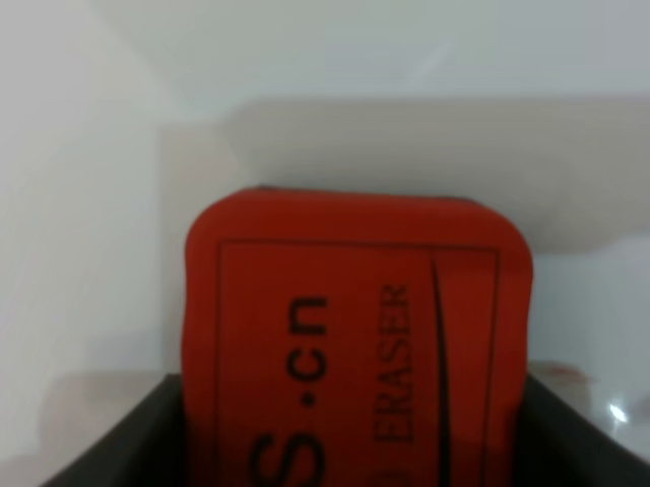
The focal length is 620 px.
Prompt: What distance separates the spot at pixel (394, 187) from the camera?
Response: About 125 mm.

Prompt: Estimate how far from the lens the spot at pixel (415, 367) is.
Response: About 99 mm.

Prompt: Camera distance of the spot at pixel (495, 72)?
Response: About 120 mm.

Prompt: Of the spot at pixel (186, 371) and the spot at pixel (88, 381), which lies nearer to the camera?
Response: The spot at pixel (186, 371).

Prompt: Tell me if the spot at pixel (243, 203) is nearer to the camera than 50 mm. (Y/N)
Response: N.

